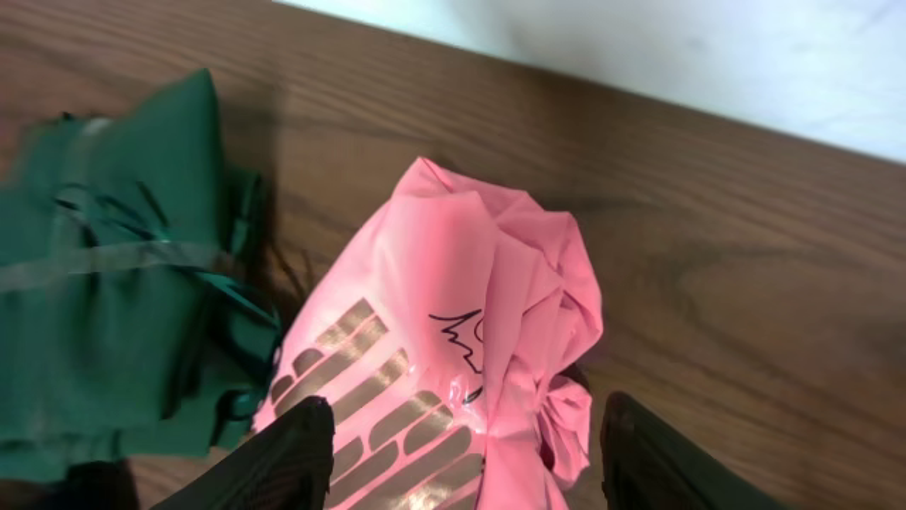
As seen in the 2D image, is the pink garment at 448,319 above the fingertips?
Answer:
yes
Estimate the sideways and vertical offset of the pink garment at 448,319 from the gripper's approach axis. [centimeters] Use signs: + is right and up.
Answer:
(-0.3, -3.0)
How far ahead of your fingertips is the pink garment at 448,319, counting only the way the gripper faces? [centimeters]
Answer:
8.1
